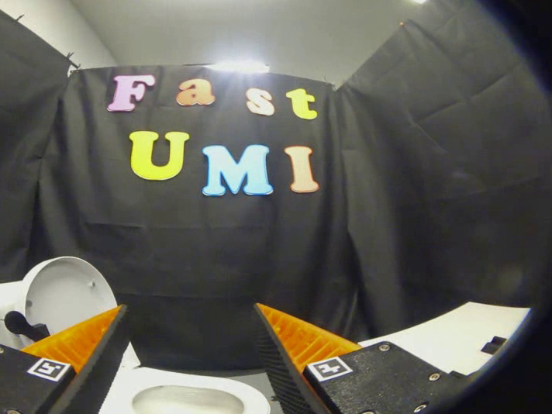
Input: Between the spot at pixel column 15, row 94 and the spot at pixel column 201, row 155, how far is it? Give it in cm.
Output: 124 cm.
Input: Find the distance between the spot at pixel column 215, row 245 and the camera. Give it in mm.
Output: 1238 mm.
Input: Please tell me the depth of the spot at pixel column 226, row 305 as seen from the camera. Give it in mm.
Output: 1208 mm.
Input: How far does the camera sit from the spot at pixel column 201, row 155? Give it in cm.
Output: 131 cm.
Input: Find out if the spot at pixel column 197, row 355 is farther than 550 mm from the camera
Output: Yes.
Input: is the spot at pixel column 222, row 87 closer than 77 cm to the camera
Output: No.
